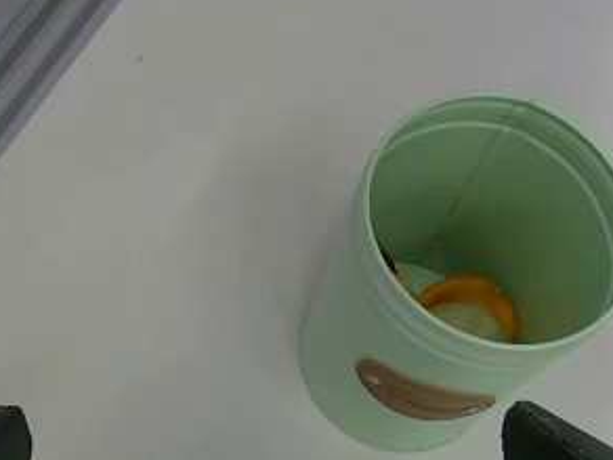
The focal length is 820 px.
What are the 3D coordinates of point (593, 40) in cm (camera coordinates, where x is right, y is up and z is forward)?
(18.7, 12.2, 56.4)

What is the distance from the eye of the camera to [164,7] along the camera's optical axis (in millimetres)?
528

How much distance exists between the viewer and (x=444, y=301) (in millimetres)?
434

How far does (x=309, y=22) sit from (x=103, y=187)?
0.577ft

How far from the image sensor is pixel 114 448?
1.287ft

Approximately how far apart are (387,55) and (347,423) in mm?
246

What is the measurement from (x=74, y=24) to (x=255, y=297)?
0.225 meters

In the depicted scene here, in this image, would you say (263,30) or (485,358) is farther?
(263,30)

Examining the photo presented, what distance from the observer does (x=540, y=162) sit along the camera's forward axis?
34.9cm

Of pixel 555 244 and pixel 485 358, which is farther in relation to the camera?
pixel 555 244

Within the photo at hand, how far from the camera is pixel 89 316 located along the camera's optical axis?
423mm

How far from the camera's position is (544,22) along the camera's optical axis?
56.6 cm

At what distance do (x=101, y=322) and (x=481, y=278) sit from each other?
20.0cm

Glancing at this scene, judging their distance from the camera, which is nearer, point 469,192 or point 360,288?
point 360,288

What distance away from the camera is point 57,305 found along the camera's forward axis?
1.390 feet

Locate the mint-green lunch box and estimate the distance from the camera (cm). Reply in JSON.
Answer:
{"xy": [433, 393], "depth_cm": 32.5}

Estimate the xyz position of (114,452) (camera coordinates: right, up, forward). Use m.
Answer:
(-0.095, -0.110, 0.391)

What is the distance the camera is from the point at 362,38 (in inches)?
21.16
